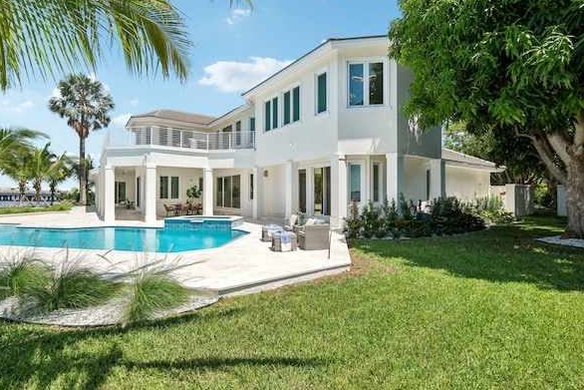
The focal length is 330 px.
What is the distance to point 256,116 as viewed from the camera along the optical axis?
20.7m

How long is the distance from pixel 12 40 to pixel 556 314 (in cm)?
852

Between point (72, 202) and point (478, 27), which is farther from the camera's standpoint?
point (72, 202)

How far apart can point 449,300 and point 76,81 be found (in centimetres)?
3835

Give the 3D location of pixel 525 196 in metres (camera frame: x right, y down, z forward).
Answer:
(16.35, 0.12, 23.94)

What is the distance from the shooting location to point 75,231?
17258 millimetres

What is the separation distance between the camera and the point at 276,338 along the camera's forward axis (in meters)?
4.54

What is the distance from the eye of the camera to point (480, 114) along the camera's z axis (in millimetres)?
10682

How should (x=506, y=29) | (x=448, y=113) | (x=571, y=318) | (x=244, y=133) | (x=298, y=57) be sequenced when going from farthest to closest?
(x=244, y=133) → (x=298, y=57) → (x=448, y=113) → (x=506, y=29) → (x=571, y=318)

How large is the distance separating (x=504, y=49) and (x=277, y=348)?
828 cm

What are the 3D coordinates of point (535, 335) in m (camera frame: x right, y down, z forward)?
(3.35, 1.93, 4.74)

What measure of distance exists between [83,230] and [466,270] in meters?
18.0

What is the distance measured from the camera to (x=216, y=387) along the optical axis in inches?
137

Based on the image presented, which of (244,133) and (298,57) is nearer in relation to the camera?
(298,57)

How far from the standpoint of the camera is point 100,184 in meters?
26.1

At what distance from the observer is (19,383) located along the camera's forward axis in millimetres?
3470

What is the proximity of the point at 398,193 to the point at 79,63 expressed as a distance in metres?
12.8

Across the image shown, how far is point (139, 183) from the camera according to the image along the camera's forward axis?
28806 millimetres

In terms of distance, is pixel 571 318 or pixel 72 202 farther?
pixel 72 202

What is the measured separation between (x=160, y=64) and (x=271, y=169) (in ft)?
56.7

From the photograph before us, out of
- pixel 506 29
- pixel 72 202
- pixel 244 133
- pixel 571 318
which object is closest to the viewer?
pixel 571 318

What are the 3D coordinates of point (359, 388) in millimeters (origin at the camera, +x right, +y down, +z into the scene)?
(688, 1988, 3499)

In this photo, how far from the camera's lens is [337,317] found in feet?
17.3
